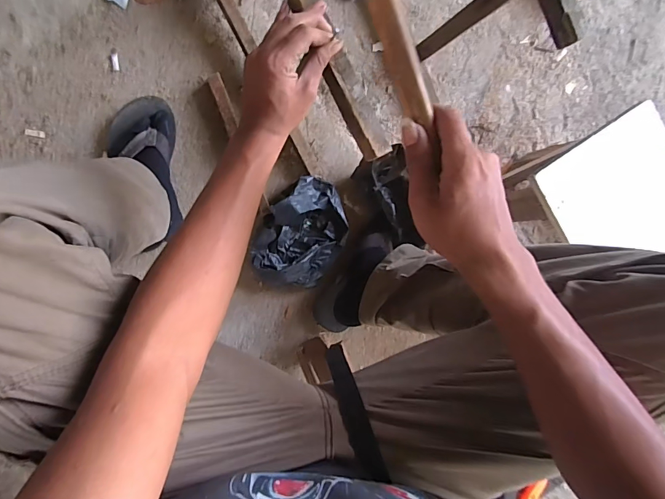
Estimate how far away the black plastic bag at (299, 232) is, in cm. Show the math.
Opposite edges: (303, 176), (304, 289)
Actual size ≈ 20.8 cm
Size in pixels = √((304 - 303)² + (289 - 176)²) = 113 px
Focal length ≈ 400 px
Distance from the camera = focal length × actual size / size in pixels = 400 × 20.8 / 113 = 73.6 cm
